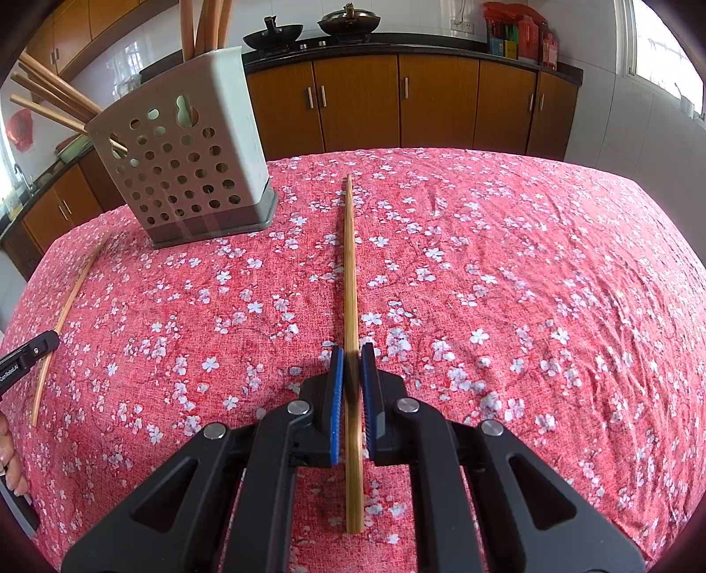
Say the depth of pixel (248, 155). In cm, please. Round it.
~17 centimetres
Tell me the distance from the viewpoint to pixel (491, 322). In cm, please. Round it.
~14 centimetres
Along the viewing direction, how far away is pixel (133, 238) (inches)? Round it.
~9 inches
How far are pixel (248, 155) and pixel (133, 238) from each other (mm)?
~192 millimetres
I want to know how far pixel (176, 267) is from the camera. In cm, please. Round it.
~19 centimetres
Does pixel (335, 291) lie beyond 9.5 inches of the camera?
no
